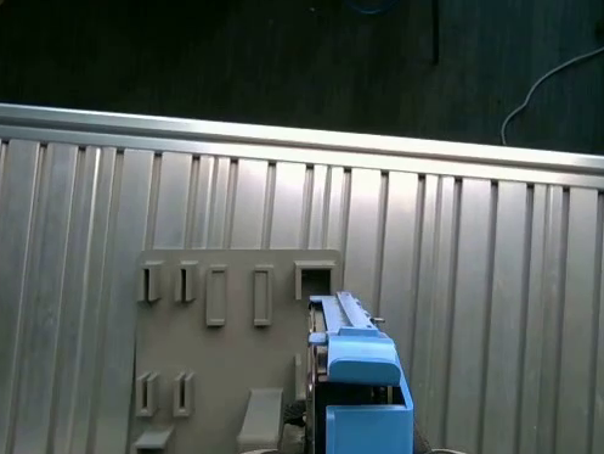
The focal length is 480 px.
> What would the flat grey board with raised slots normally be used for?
It would normally be used to hold parts in set positions.
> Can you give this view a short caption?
A blue gripper reaches over a grey slotted plate on a ribbed metal surface.
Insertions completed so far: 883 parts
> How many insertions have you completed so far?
883 parts
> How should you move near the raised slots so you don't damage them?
Slowly, without knocking their edges.
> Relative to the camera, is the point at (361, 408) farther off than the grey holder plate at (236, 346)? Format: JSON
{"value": false}
